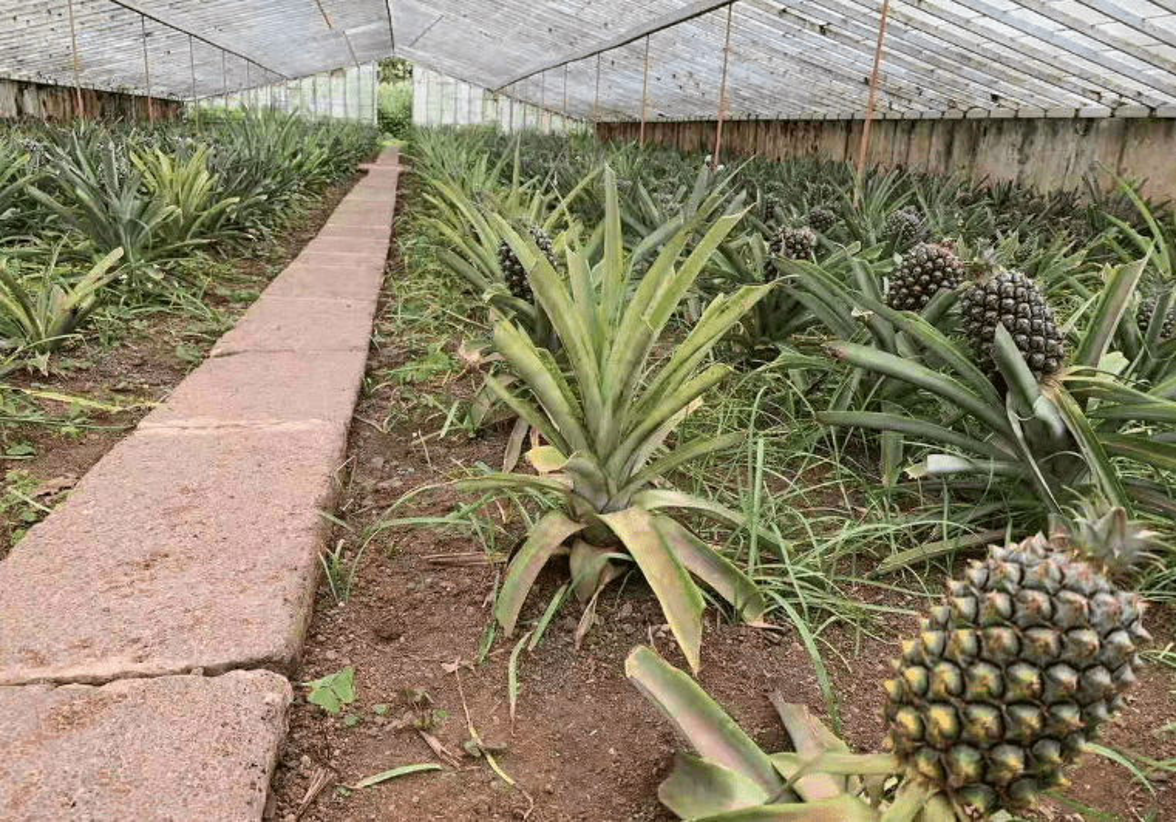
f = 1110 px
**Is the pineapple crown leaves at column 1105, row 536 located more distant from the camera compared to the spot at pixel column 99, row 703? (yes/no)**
No

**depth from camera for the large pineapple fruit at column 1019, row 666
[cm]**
69.8 cm

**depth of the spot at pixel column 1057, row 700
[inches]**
27.5 in

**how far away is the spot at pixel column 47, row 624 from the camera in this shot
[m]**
1.008 m

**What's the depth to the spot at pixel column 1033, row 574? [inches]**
28.0 in

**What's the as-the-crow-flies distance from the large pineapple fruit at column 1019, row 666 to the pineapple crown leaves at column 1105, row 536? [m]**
0.099 m

